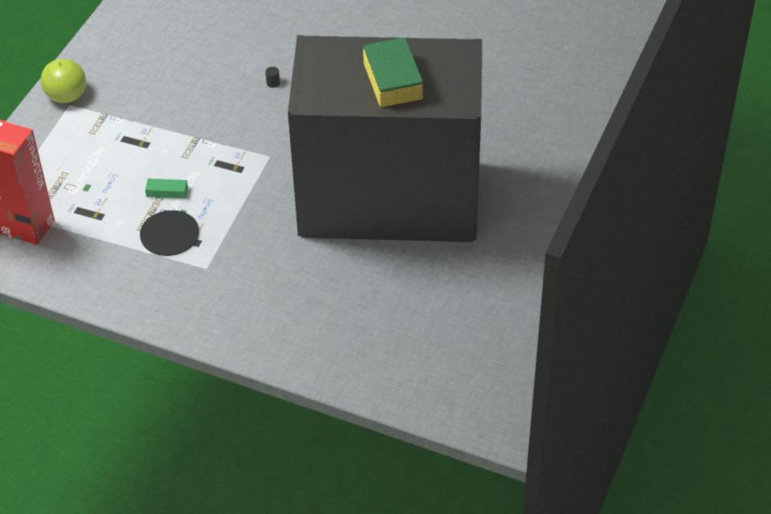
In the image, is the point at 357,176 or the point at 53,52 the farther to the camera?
the point at 53,52

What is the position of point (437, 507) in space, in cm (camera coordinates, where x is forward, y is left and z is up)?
(334.9, -10.3, -49.8)

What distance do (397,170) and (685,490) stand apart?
112.1 centimetres

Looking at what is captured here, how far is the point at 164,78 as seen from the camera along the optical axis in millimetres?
3004

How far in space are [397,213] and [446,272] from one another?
0.12m

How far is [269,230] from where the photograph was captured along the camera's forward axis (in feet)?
9.06

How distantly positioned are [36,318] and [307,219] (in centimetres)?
117.1

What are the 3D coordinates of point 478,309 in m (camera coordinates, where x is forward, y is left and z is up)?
(2.648, -0.146, -0.083)

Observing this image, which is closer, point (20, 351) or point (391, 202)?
point (391, 202)

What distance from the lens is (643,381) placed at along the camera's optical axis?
3.38 m

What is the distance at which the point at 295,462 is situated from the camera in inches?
134.81

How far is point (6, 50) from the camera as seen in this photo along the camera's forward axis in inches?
167.14

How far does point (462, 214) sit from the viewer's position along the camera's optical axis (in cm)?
269.1

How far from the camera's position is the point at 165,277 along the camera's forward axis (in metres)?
2.70

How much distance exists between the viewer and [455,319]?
8.648 ft

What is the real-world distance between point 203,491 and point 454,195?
103.6 cm

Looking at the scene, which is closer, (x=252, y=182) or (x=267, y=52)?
(x=252, y=182)
